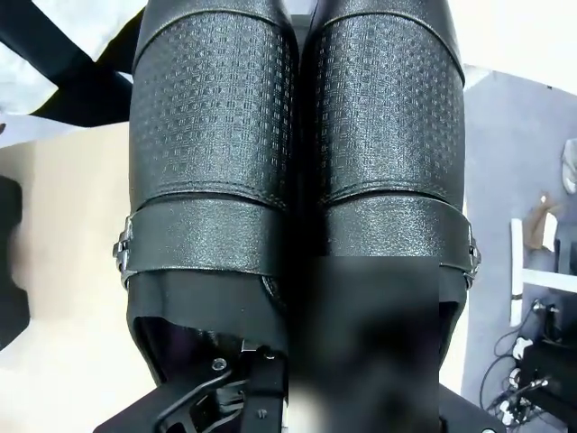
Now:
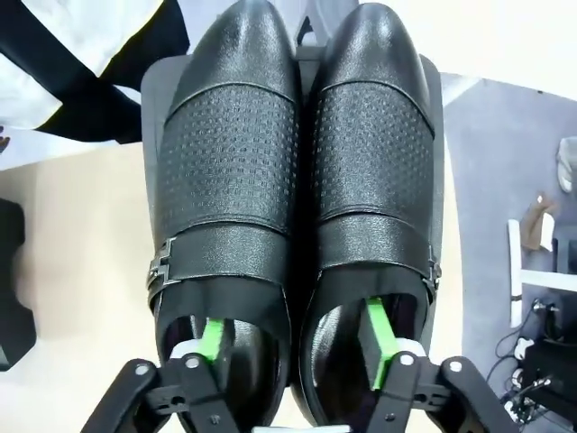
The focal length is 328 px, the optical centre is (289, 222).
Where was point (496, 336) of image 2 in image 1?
[495, 334]
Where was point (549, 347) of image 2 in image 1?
[548, 348]
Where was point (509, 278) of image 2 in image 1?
[510, 276]
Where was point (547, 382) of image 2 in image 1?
[545, 382]
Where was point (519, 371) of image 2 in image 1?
[517, 371]
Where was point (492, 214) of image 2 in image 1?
[495, 211]
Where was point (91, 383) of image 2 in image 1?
[84, 367]
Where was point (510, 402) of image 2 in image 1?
[506, 402]
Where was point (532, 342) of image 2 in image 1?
[531, 342]
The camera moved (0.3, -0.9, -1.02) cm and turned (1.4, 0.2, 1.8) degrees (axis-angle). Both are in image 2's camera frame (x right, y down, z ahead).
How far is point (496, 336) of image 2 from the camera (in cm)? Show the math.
Match in image 1: (495, 334)
Lens distortion: too large to triangulate
Depth by eye ≈ 121.0 cm
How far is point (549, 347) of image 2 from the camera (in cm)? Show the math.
Match in image 1: (548, 348)
Lens distortion: too large to triangulate
Depth by eye ≈ 103.7 cm
